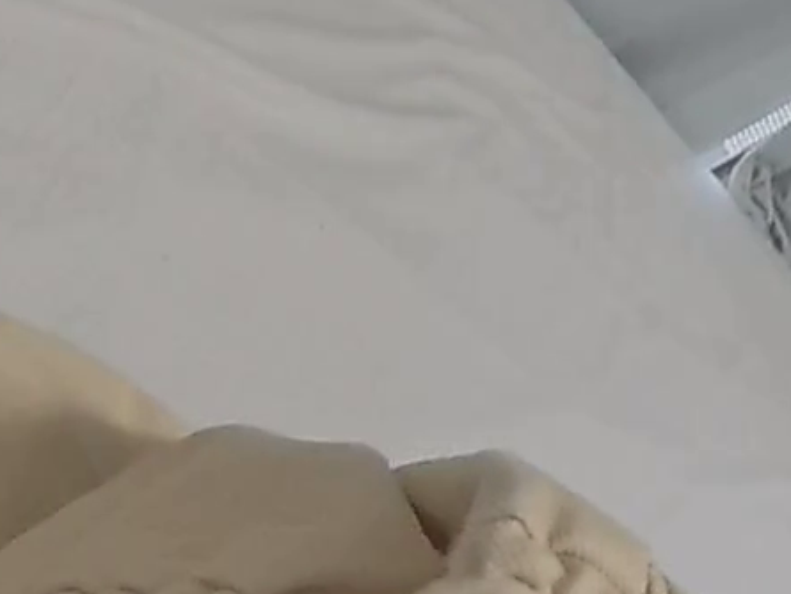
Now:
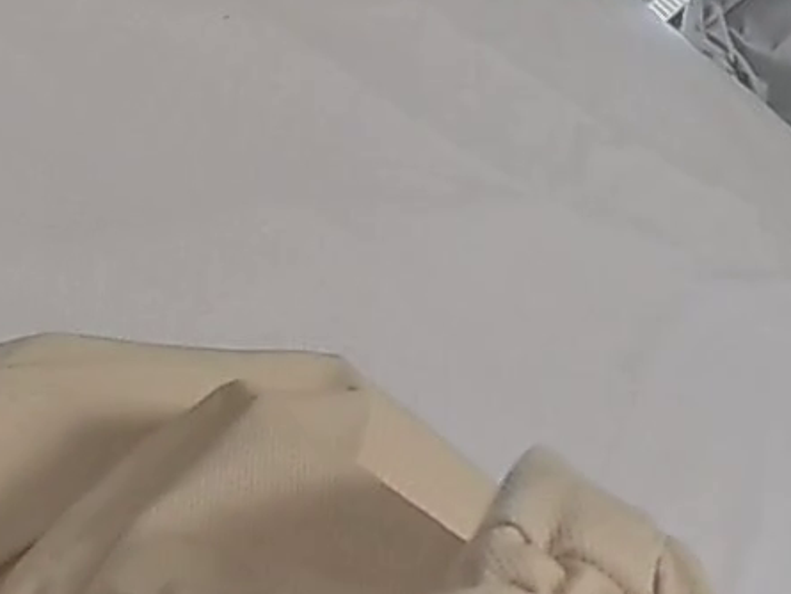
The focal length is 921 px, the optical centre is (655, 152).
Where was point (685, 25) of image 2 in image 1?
[731, 181]
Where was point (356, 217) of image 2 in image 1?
[403, 436]
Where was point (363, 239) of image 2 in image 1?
[406, 457]
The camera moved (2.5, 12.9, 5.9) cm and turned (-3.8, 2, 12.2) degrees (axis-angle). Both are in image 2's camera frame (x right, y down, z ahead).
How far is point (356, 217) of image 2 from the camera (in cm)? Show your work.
Same point in image 1: (403, 436)
Lens distortion: too large to triangulate
Depth ≈ 47.0 cm
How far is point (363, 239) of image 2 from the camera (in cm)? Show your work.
Same point in image 1: (406, 457)
Lens distortion: too large to triangulate
Depth ≈ 46.4 cm
